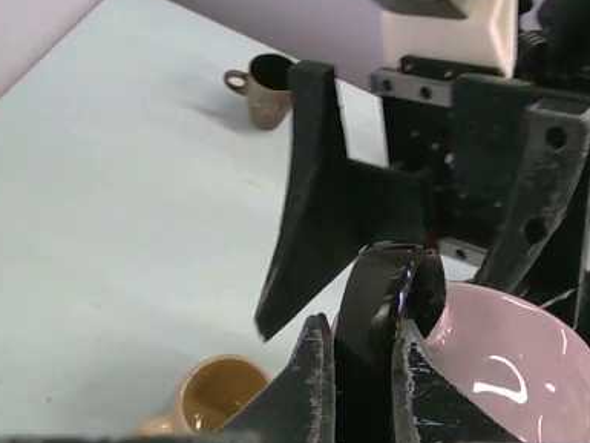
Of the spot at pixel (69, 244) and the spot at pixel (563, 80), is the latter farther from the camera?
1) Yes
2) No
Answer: 2
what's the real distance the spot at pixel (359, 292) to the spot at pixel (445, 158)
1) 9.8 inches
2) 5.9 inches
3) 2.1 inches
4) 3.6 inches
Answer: 2
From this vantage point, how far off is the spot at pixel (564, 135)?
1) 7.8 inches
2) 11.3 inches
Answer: 1
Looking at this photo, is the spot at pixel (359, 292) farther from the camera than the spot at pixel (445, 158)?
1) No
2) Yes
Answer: 1
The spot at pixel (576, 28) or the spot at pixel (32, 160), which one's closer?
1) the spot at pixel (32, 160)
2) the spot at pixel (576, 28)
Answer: 2
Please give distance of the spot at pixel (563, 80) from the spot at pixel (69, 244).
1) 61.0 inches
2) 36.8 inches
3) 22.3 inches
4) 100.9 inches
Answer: 3
